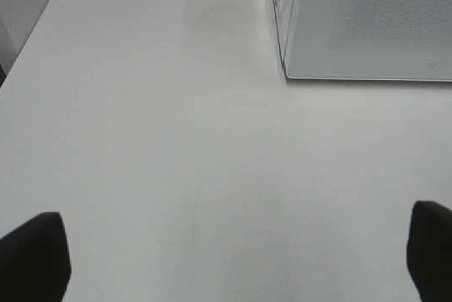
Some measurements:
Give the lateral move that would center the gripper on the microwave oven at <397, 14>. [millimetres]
Right 184 mm.

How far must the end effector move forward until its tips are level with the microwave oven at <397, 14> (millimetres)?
369 mm.

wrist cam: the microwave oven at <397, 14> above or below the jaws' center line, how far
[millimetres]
Up 20 mm.

